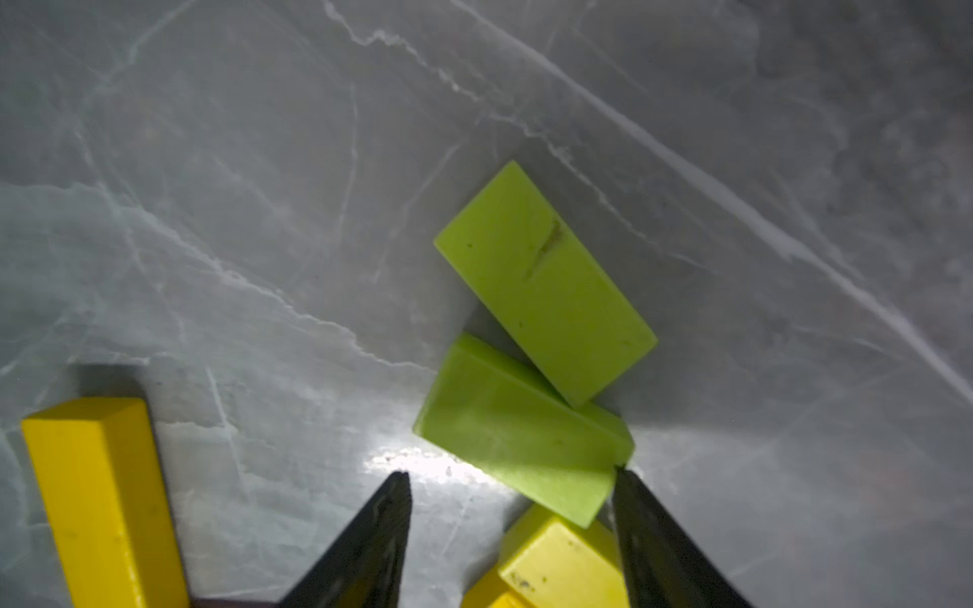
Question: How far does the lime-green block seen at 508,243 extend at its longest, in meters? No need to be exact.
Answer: Roughly 0.06 meters.

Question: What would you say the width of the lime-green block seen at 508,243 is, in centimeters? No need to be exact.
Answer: Roughly 3 centimeters.

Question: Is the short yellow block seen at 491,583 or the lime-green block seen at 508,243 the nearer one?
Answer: The lime-green block.

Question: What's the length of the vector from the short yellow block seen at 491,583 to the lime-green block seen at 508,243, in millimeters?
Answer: Roughly 111 millimeters.

